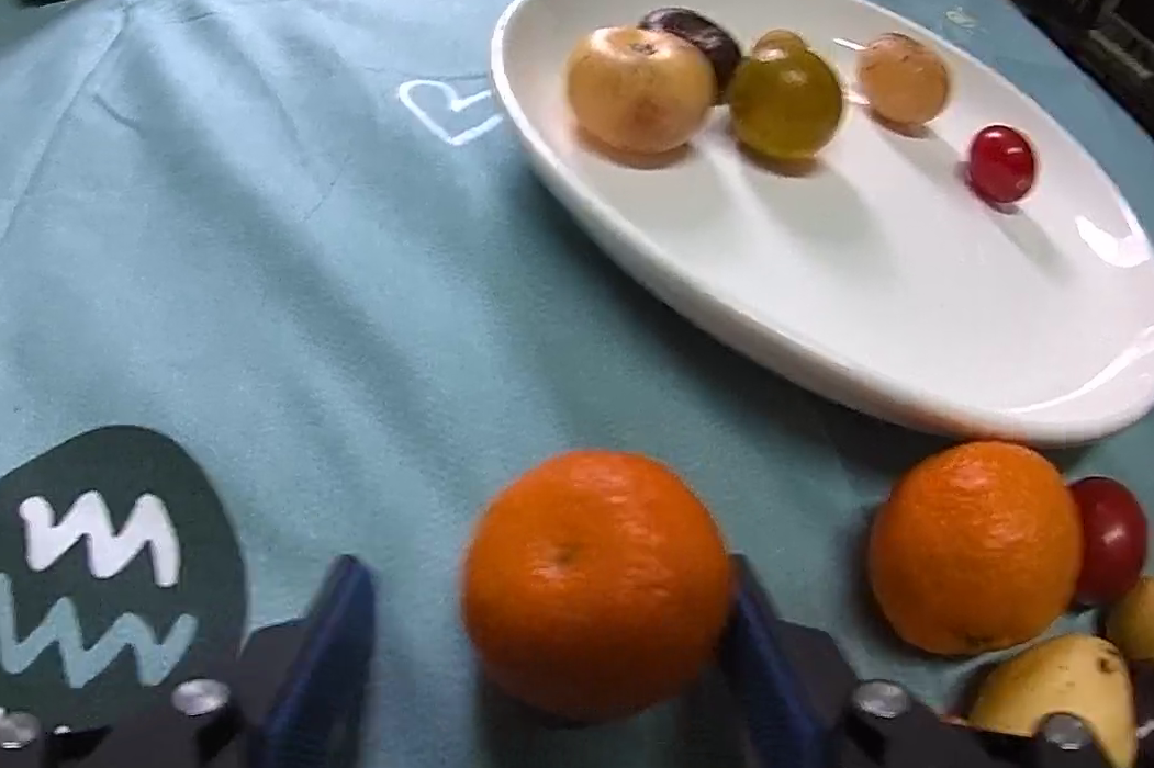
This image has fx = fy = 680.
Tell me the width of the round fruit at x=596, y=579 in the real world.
From the image, the width of the round fruit at x=596, y=579 is estimated at 0.041 m.
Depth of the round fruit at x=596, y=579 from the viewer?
Measured from the camera, the round fruit at x=596, y=579 is 0.092 m away.
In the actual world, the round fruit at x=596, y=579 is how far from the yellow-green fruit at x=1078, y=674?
The distance from the round fruit at x=596, y=579 to the yellow-green fruit at x=1078, y=674 is 0.095 m.
